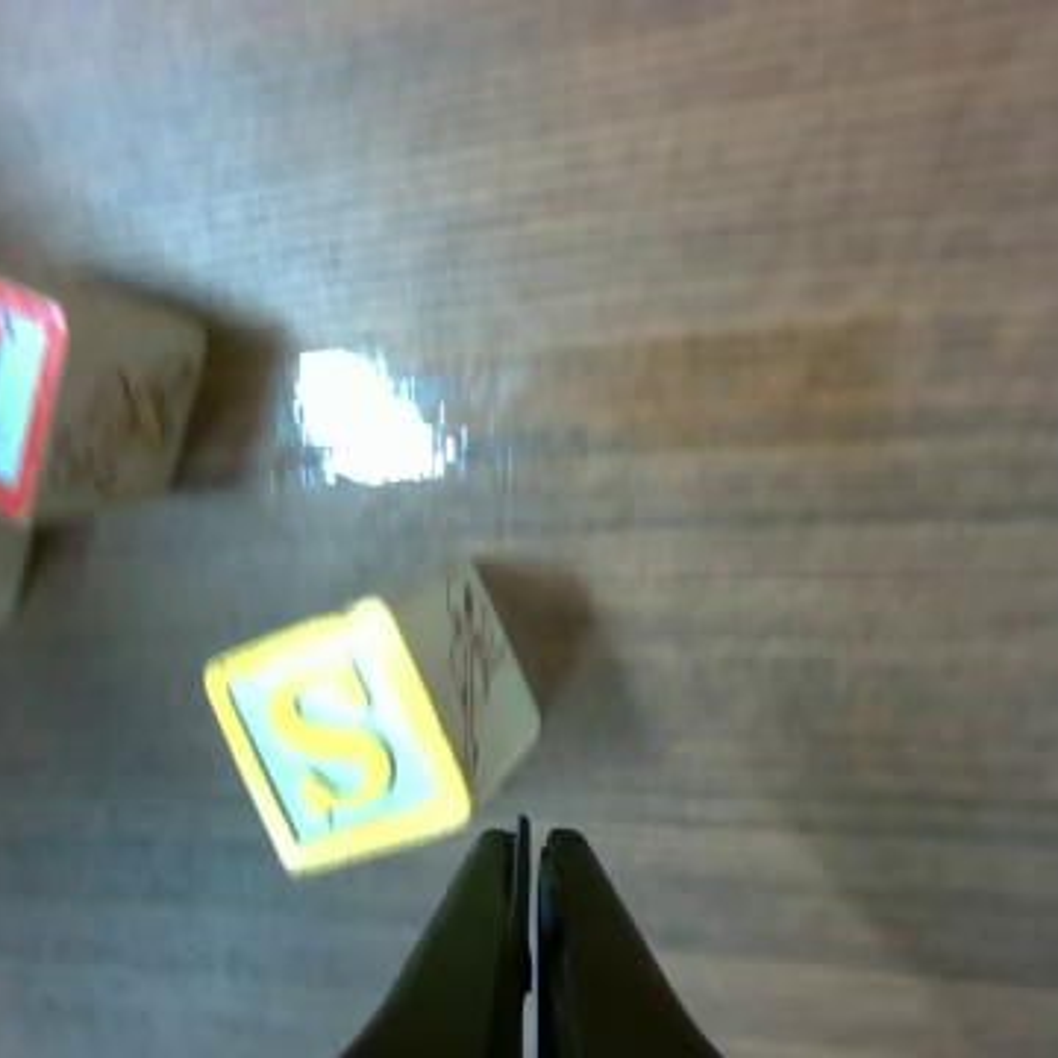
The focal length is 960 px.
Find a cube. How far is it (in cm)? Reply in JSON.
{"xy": [374, 703], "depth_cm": 10.9}
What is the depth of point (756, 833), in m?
0.14
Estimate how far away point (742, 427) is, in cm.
12.8
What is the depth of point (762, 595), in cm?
13.1
